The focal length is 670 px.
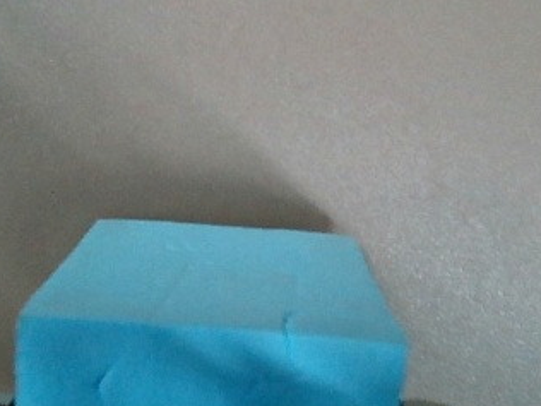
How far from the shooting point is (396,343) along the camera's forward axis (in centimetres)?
10.8

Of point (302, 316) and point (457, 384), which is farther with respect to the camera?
point (457, 384)

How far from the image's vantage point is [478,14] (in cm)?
16.2

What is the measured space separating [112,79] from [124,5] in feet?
0.058

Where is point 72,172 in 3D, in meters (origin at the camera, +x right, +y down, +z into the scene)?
(-0.048, -0.008, 0.161)

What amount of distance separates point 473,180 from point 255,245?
63 mm

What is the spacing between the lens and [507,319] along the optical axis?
18.0 centimetres

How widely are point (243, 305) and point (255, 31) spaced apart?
7.3 centimetres

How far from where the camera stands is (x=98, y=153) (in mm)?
160

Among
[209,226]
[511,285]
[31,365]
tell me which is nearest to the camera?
[31,365]

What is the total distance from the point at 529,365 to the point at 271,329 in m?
0.107

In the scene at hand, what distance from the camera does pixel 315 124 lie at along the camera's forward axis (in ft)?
0.538

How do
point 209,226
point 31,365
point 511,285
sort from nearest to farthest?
1. point 31,365
2. point 209,226
3. point 511,285

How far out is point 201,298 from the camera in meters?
0.114

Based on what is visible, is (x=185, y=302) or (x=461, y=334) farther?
(x=461, y=334)

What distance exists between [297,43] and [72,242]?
74 millimetres

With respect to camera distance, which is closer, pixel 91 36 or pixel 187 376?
pixel 187 376

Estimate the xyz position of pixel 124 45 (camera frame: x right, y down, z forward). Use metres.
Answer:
(-0.035, -0.038, 0.155)

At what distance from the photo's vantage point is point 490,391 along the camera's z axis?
184 millimetres

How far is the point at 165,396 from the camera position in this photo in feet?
0.350

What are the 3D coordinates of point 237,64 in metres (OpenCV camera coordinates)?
(-0.008, -0.034, 0.159)

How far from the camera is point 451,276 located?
0.176 meters

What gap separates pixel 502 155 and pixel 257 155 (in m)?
0.063
